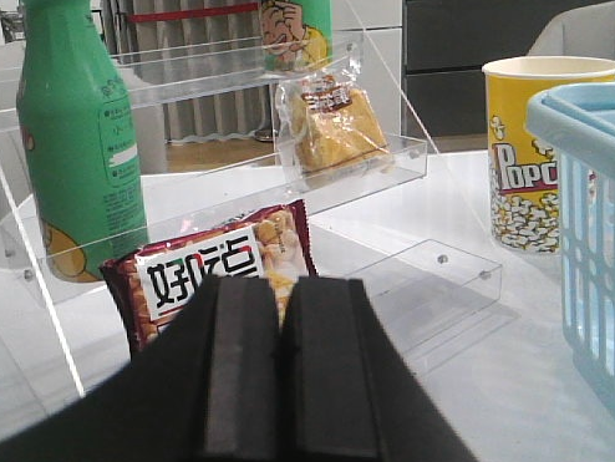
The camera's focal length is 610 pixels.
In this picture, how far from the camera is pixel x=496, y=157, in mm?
602 millimeters.
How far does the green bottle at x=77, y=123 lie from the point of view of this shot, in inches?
13 inches.
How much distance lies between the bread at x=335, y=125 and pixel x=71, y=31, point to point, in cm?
23 centimeters.
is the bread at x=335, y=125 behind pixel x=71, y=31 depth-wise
Yes.
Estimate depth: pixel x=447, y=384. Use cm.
44 centimeters.
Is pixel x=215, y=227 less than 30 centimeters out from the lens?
No.
